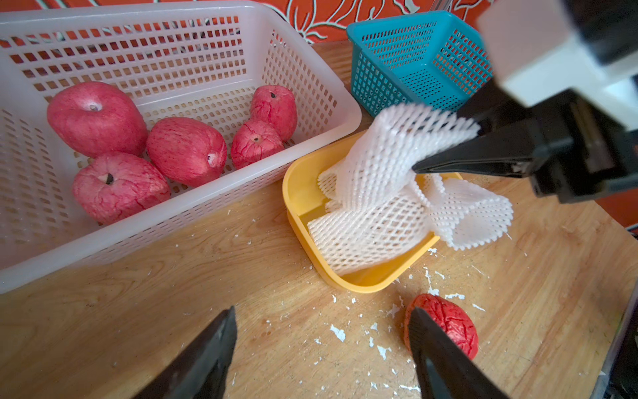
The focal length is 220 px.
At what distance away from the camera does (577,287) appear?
1.174ft

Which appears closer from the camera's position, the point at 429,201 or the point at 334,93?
the point at 429,201

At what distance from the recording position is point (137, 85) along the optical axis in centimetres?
30.4

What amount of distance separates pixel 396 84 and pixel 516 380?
391 mm

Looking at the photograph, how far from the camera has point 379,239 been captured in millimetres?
232

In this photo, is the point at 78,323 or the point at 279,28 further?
the point at 279,28

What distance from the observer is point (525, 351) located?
0.946 ft

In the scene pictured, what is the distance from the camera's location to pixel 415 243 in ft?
0.765

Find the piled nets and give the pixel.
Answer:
(373, 241)

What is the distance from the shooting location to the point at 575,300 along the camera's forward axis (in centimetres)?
34.4

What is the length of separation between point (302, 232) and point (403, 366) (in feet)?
0.592

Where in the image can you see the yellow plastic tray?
(293, 187)

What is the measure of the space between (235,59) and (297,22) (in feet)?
0.713

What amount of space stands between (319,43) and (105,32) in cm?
42.2

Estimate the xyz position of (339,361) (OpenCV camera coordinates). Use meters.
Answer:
(0.018, 0.167, 0.237)

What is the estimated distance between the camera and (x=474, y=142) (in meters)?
0.150

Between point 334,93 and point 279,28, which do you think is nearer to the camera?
point 334,93

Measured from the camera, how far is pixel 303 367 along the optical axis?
0.227 meters

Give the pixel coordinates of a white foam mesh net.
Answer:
(380, 172)

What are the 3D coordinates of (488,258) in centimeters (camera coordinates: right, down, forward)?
(25.4, 9.5, 34.4)
